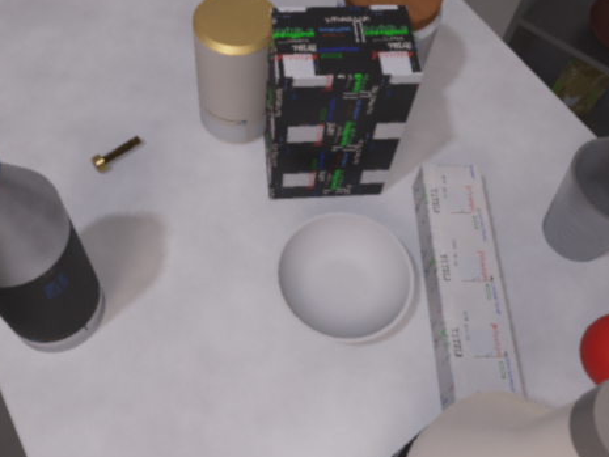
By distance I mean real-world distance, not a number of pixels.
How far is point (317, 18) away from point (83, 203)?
0.246 meters

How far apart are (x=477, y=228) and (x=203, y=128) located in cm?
24.8

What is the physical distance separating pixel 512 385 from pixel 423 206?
15.1 centimetres

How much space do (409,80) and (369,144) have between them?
7.5cm

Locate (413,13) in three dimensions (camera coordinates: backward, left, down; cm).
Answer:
(-49.1, -7.9, -15.6)

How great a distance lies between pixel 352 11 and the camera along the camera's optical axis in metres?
0.460

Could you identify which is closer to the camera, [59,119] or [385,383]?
[385,383]

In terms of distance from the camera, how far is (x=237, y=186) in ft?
1.874

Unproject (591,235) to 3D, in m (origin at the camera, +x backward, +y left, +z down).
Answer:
(-0.514, -0.213, 0.005)

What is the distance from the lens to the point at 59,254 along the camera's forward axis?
394 mm

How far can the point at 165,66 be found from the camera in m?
0.624

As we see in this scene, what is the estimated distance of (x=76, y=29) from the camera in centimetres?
63.6

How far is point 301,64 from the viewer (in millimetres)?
435

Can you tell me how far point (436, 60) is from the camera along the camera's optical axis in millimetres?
653

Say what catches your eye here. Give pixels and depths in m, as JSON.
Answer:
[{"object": "bolt", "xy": [114, 153], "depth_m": 0.565}, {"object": "bottle", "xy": [542, 451], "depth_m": 0.232}, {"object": "box", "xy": [462, 284], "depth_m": 0.506}, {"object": "can", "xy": [232, 63], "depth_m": 0.493}]

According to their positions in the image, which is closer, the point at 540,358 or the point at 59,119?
the point at 540,358

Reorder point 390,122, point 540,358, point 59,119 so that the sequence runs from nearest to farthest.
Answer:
point 390,122, point 540,358, point 59,119

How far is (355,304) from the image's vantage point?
527 mm
